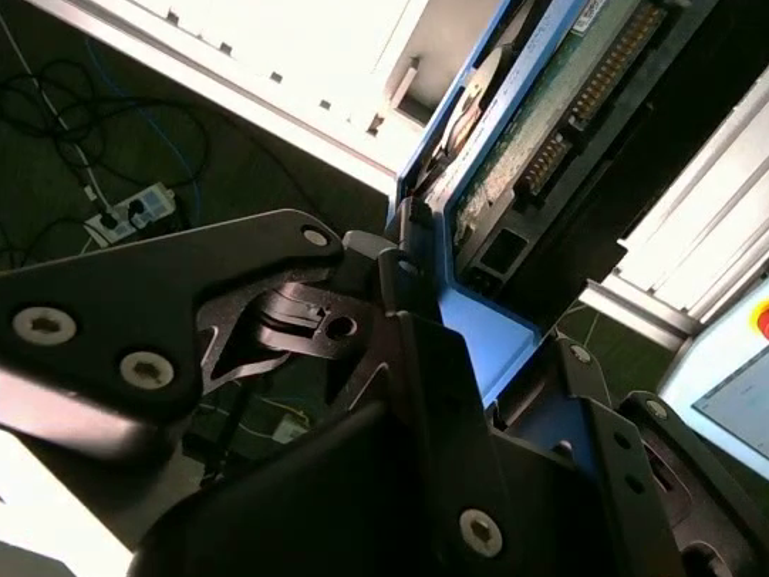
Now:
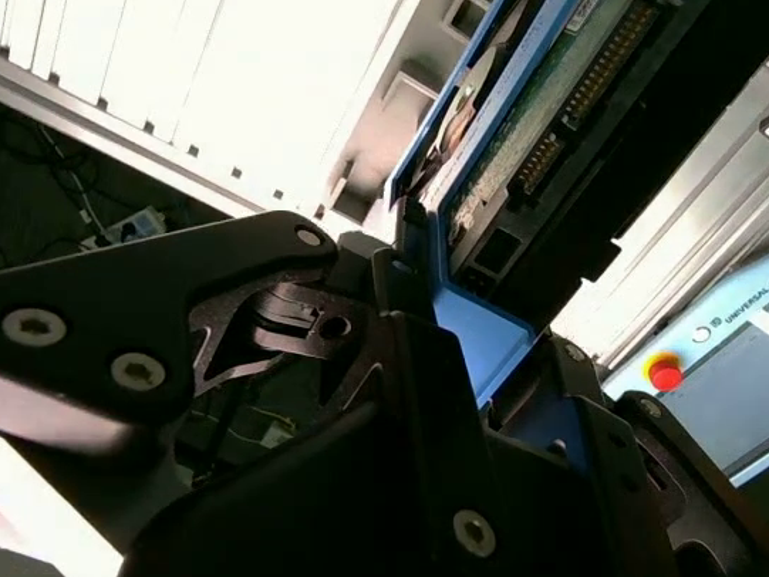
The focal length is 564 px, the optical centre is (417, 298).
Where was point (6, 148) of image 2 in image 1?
[7, 119]
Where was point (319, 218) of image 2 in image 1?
[373, 132]
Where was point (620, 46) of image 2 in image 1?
moved
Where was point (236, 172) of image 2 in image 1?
[276, 77]
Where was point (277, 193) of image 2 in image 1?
[324, 104]
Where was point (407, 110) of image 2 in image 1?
out of view
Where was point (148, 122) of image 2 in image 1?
[171, 13]
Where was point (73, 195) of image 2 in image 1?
[77, 170]
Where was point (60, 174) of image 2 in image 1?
[63, 147]
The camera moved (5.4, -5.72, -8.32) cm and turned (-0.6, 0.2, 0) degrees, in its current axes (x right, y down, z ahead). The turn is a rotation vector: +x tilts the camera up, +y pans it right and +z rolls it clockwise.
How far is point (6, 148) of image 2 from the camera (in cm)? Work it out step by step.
Match in image 1: (7, 119)
Lens distortion: small
With the camera's turn undone = (7, 119) rotated by (0.6, -0.2, 0) degrees = (3, 112)
Parallax in y = 112 - 148 = -36 px
Pixels from centre = 112 - 298 = -186 px
Depth = (focal length * move down - pixels from centre * move ahead) / parallax = (564 * (-5.72) - (-186) * (-8.32)) / (-36) = (-3226.08 - 1547.52) / (-36) = -4773.6 / (-36) = 132.6 cm
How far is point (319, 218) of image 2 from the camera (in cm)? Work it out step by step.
Match in image 1: (373, 132)
Lens distortion: small
With the camera's turn undone = (373, 132) rotated by (0.6, -0.2, 0) degrees = (371, 126)
Parallax in y = 126 - 218 = -92 px
Pixels from centre = 126 - 298 = -172 px
Depth = (focal length * move down - pixels from centre * move ahead) / parallax = (564 * (-5.72) - (-172) * (-8.32)) / (-92) = (-3226.08 - 1431.04) / (-92) = -4657.12 / (-92) = 50.6 cm
